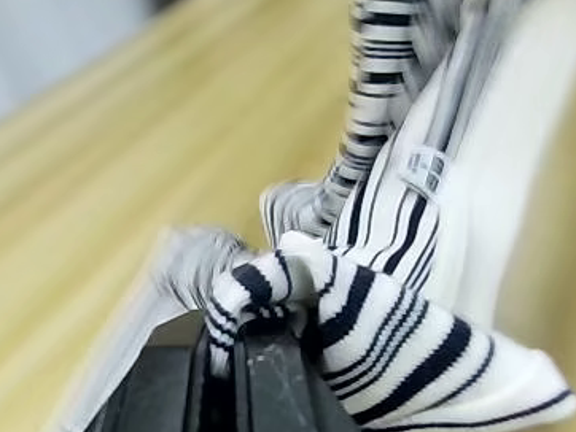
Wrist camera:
Operator: Who's closer to the camera, point (242, 329) or point (479, 40)? Format: JSON
Robot: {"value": "point (242, 329)"}
Operator: Give me the direct distance from point (282, 312) to point (441, 424). Answer in cm. No need to be exact. Format: JSON
Robot: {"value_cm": 4}
Operator: Determine the distance from point (479, 40) to point (379, 283). Answer in cm. No need to be exact. Format: JSON
Robot: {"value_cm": 11}
Operator: Report the depth value at point (282, 312). Answer in cm. No need to be exact. Format: JSON
Robot: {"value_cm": 8}
Operator: ok so point (185, 386) and point (441, 424), which one is further away from the camera in this shot
Format: JSON
Robot: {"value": "point (441, 424)"}
Operator: Compared with point (379, 283), is point (525, 137) closer to the camera? Format: JSON
Robot: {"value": false}
Operator: How far is point (525, 137) to point (185, 386), in cm? No need to be exact. Format: JSON
Robot: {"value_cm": 14}
